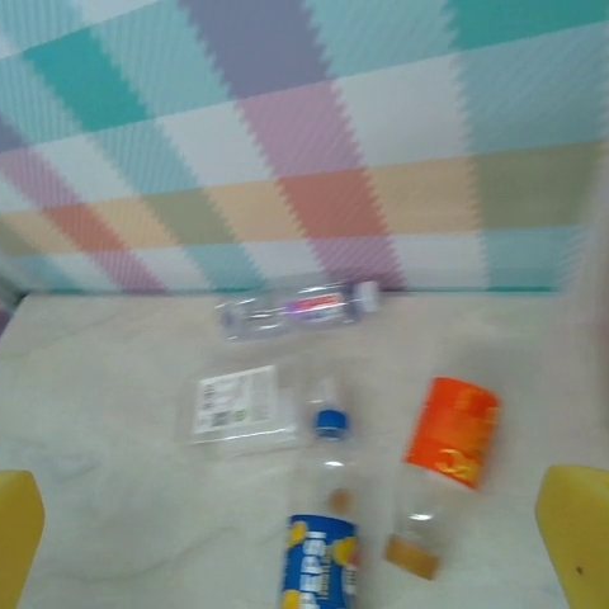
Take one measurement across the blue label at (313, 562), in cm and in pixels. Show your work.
Actual size ≈ 5.4 cm
Endpoints: (286, 560), (357, 567)
Size in pixels = √((357 − 286)² + (567 − 560)²) = 71 px
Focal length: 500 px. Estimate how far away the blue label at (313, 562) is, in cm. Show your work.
Depth = focal length × actual size / size in pixels = 500 × 5.4 / 71 = 38.0 cm
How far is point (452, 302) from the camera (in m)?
0.52
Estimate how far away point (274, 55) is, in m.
0.36
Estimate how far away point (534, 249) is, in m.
0.46
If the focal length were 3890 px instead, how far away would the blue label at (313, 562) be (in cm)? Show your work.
Depth = focal length × actual size / size in pixels = 3890 × 5.4 / 71 = 295.9 cm
